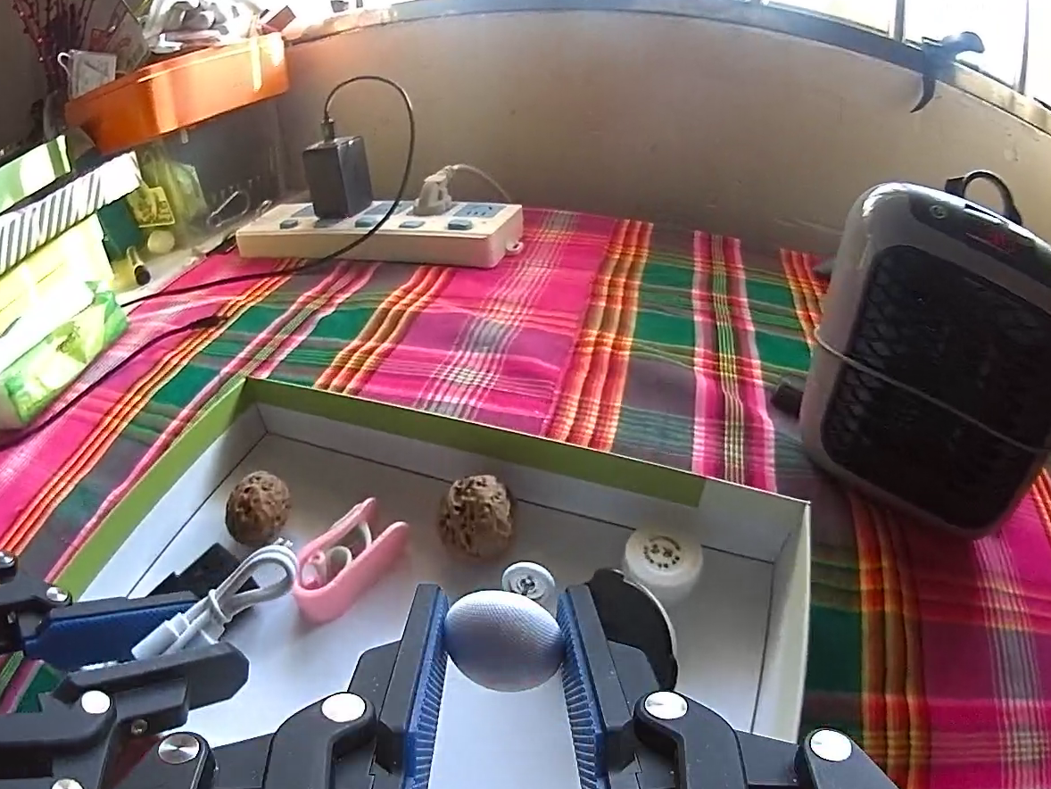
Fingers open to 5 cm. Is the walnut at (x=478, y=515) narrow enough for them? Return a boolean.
True

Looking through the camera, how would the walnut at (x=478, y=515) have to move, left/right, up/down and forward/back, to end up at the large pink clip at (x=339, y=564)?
5.1 cm to the left / 2.0 cm down / 1.1 cm forward.

